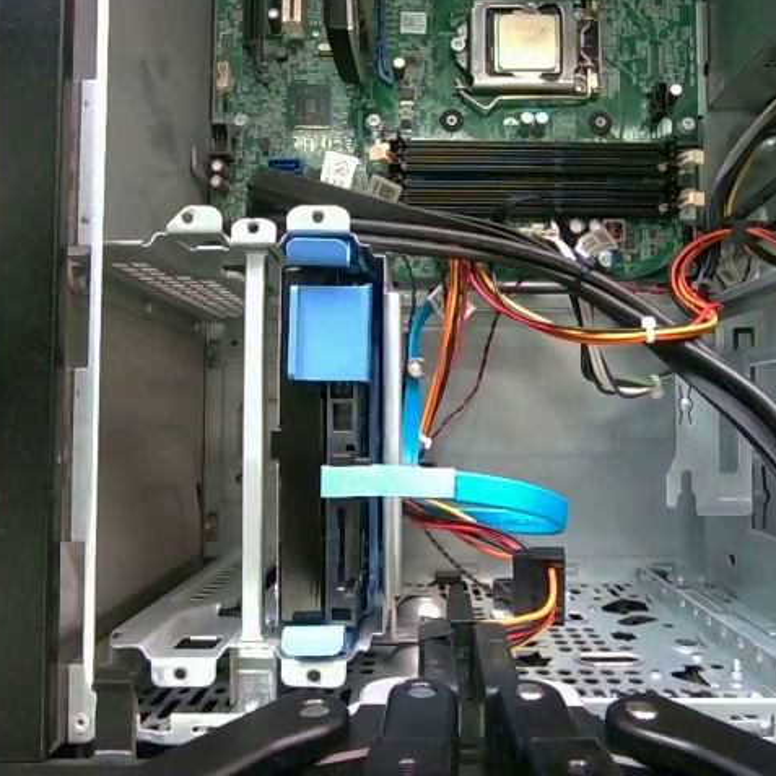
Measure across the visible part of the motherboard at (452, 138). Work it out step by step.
Physical size ≈ 24.1 cm
Edges: (213, 138), (700, 138)
Size in the image = 700 - 213 = 487 px
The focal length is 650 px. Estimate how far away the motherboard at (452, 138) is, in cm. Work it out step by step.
Distance = focal length · physical size / size in the image = 650 · 24.1 / 487 = 32.2 cm
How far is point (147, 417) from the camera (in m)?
0.252
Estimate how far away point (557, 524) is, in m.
0.185
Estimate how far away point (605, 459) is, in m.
0.332
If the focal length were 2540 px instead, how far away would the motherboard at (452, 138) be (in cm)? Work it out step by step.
Distance = focal length · physical size / size in the image = 2540 · 24.1 / 487 = 125.7 cm
